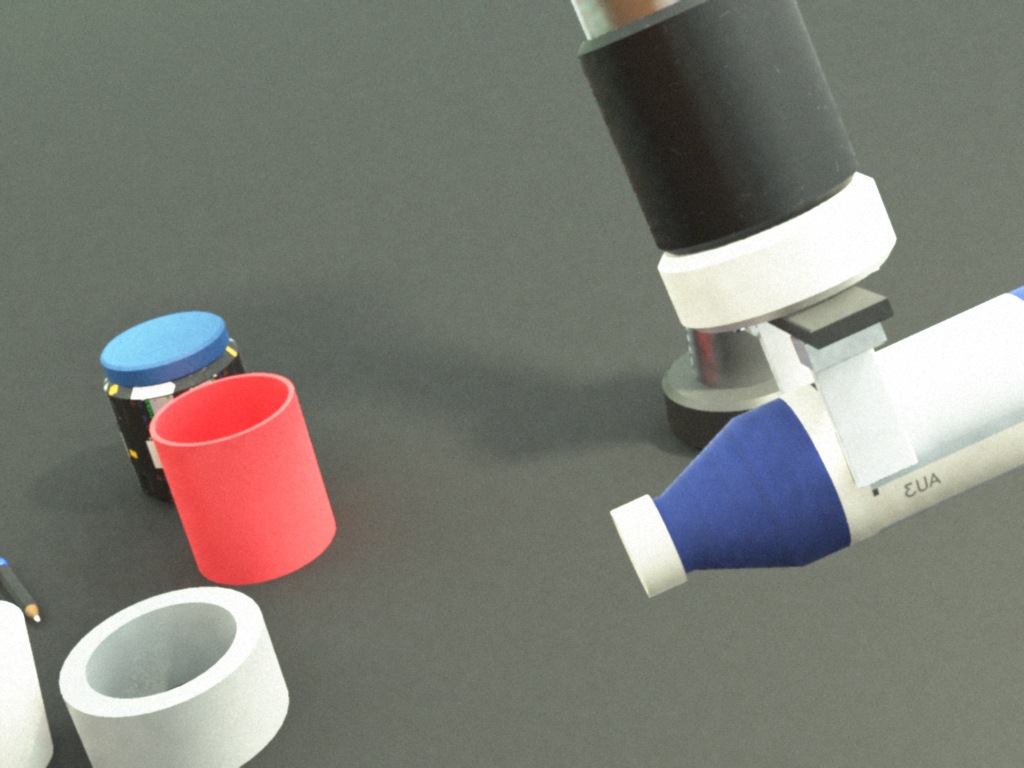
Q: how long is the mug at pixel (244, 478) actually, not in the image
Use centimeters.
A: 12.4
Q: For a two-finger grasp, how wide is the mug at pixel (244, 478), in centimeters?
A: 8.2
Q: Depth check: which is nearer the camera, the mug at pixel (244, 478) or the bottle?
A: bottle
